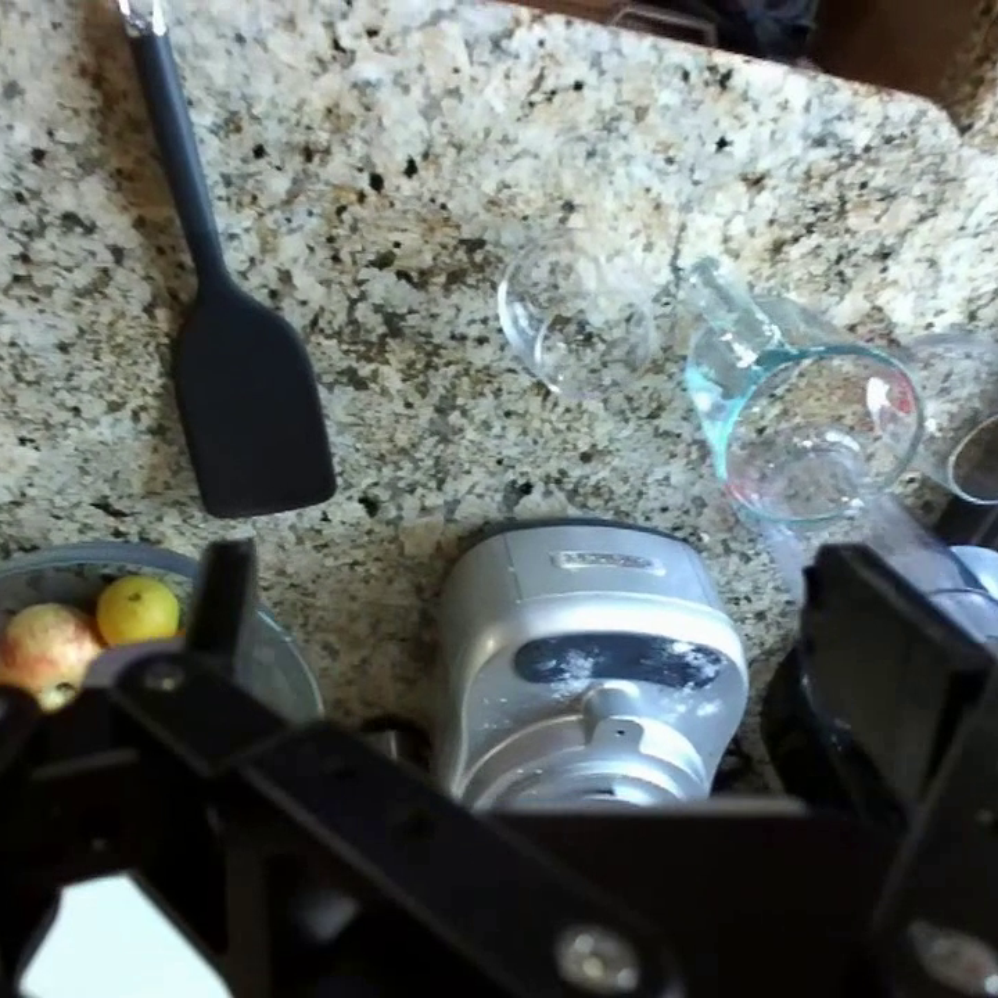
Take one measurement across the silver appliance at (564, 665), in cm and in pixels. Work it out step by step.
Physical size ≈ 19.8 cm
Endpoints: (442, 663), (746, 668)
Size in the image = sqrt((746 - 442)^2 + (668 - 663)^2) = 304 px
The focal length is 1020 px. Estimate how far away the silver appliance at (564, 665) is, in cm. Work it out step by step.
Distance = focal length * physical size / size in the image = 1020 * 19.8 / 304 = 66.4 cm
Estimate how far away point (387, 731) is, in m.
0.864
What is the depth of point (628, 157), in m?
0.603
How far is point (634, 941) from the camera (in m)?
0.070
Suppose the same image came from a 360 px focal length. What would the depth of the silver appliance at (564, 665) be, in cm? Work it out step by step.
Distance = focal length * physical size / size in the image = 360 * 19.8 / 304 = 23.4 cm
